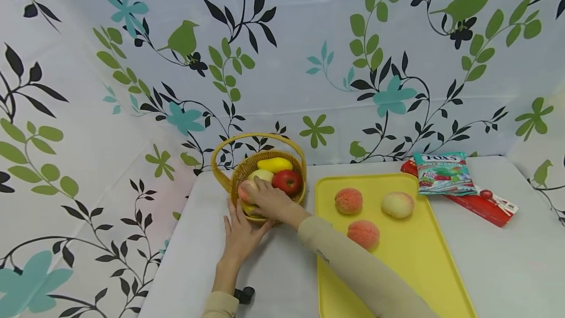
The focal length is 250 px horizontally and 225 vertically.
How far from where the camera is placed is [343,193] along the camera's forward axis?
0.665 meters

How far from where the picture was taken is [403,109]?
0.641 metres

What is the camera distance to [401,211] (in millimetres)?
616

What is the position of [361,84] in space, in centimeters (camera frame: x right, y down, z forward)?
(19.5, -20.4, 59.7)

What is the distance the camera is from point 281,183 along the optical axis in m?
0.718

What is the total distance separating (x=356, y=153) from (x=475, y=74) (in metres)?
0.369

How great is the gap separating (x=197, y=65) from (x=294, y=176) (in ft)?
1.336

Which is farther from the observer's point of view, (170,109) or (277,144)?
(277,144)

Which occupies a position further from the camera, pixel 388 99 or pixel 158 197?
pixel 158 197

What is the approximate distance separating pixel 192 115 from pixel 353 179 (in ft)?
1.732

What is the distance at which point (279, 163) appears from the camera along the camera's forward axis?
797 mm

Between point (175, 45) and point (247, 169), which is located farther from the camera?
point (247, 169)

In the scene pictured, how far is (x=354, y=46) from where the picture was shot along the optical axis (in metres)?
0.524

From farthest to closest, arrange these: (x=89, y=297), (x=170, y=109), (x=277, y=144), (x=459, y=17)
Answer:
(x=277, y=144), (x=170, y=109), (x=89, y=297), (x=459, y=17)

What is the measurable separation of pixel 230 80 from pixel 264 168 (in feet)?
1.039

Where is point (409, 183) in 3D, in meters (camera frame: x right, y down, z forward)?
(0.373, 0.079, 0.714)

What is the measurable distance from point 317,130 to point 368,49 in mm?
271

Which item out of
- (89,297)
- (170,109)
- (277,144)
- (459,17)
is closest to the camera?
(459,17)

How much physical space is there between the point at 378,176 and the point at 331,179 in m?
0.147

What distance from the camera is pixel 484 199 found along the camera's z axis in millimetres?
610

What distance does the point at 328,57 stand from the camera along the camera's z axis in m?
0.546

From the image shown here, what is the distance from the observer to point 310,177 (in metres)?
0.794

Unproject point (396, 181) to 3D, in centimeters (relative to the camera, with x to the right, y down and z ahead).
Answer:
(34.2, 7.4, 73.0)
